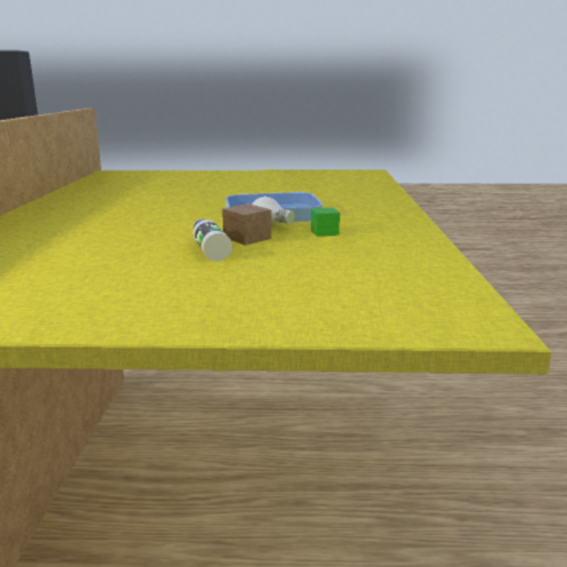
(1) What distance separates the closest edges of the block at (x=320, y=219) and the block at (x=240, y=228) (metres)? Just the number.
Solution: 0.081
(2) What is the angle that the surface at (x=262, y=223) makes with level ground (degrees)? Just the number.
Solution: 90
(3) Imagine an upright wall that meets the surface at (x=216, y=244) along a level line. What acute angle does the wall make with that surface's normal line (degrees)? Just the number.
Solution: 90
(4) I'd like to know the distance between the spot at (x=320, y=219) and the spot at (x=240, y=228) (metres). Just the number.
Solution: 0.146
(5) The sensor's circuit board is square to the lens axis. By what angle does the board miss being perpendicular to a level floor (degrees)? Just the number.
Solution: 21
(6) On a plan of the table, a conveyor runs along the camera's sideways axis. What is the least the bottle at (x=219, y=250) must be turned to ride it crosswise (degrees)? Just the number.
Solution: 19
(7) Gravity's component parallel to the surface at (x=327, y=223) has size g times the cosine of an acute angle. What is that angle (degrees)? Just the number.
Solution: 0
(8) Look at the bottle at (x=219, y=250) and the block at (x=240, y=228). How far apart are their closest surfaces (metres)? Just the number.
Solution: 0.022
